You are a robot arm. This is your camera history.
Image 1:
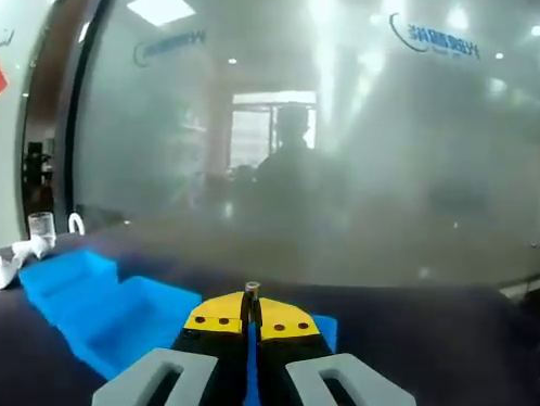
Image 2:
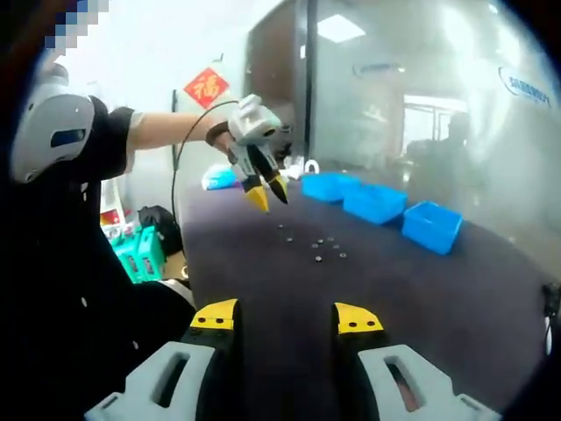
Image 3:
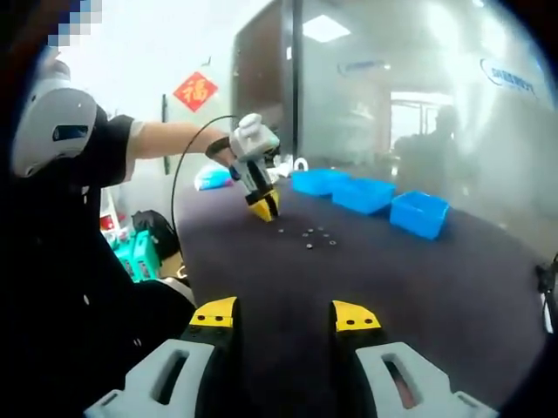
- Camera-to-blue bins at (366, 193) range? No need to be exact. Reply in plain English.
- Relative to the camera, the blue bins at (366, 193) sit at a depth of 38 cm.
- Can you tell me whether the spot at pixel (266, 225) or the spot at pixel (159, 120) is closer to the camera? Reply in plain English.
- Of the spot at pixel (266, 225) and the spot at pixel (159, 120), the lower depth value goes to the spot at pixel (266, 225).
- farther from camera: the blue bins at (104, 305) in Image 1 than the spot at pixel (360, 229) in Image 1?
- no
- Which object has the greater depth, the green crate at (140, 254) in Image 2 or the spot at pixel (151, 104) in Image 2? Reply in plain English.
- Comparing how far the green crate at (140, 254) in Image 2 and the spot at pixel (151, 104) in Image 2 are from the camera, the farther is the spot at pixel (151, 104) in Image 2.
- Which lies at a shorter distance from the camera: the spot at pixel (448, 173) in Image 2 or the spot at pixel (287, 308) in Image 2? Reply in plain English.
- The spot at pixel (448, 173) in Image 2 and the spot at pixel (287, 308) in Image 2 differ in depth, and the closer of them is the spot at pixel (287, 308) in Image 2.
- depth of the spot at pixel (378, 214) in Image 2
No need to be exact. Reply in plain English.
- The distance from the camera to the spot at pixel (378, 214) in Image 2 is 37 cm.
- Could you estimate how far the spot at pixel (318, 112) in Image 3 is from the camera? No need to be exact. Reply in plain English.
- Along the camera's viewing axis, the spot at pixel (318, 112) in Image 3 is 83 cm out.
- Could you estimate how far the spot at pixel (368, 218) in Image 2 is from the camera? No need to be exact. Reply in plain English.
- From where the picture was taken, the spot at pixel (368, 218) in Image 2 is about 39 cm away.
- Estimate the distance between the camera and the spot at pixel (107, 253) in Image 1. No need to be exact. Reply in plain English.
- Looking through the camera, the spot at pixel (107, 253) in Image 1 is about 45 cm away.
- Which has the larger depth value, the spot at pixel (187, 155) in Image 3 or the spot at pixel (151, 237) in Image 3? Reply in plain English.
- Between the spot at pixel (187, 155) in Image 3 and the spot at pixel (151, 237) in Image 3, the more distant from the lens is the spot at pixel (187, 155) in Image 3.
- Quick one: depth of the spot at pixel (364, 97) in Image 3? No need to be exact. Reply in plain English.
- The spot at pixel (364, 97) in Image 3 is at a depth of 61 cm.
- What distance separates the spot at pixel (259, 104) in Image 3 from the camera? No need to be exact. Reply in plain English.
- The camera's distance to the spot at pixel (259, 104) in Image 3 comes out to 131 cm.
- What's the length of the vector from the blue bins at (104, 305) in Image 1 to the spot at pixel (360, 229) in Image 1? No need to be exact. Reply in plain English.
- From the blue bins at (104, 305) in Image 1 to the spot at pixel (360, 229) in Image 1 it is 43 cm.
